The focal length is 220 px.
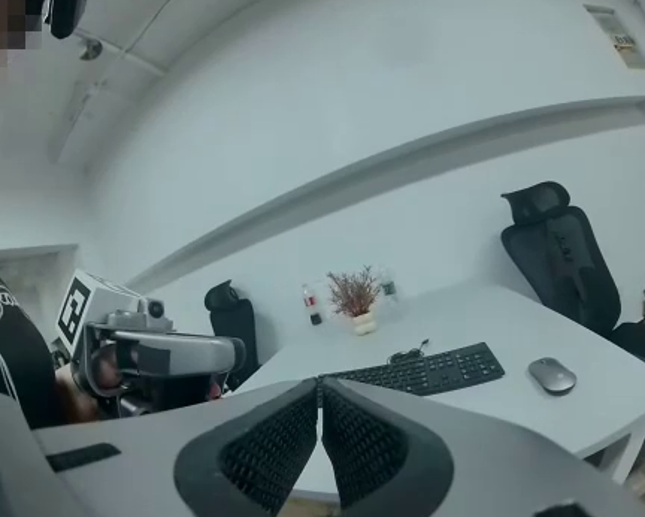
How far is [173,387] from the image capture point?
6.09 inches

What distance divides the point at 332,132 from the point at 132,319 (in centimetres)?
113.1

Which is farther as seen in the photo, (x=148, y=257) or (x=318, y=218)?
(x=148, y=257)

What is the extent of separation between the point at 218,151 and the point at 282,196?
548mm

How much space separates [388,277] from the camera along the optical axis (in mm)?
1148

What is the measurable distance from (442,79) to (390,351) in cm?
122.7

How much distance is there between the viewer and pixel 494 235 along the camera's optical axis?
3.197 ft

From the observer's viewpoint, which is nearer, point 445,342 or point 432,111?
point 445,342

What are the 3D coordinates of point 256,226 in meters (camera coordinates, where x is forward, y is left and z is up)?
(1.384, 0.417, 0.204)

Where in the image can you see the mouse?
(550,375)

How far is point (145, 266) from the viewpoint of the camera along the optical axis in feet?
5.121

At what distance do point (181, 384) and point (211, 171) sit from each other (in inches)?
56.17

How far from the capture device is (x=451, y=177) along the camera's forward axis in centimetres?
102.6

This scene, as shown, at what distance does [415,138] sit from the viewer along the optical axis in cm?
92.8

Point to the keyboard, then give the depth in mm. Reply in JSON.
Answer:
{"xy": [426, 368], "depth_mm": 447}

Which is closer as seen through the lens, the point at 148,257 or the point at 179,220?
the point at 179,220

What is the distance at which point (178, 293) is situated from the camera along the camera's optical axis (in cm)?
166.4

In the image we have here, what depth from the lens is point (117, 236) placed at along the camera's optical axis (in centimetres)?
170.2

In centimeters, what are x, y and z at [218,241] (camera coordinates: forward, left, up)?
(148.6, 71.9, 12.5)
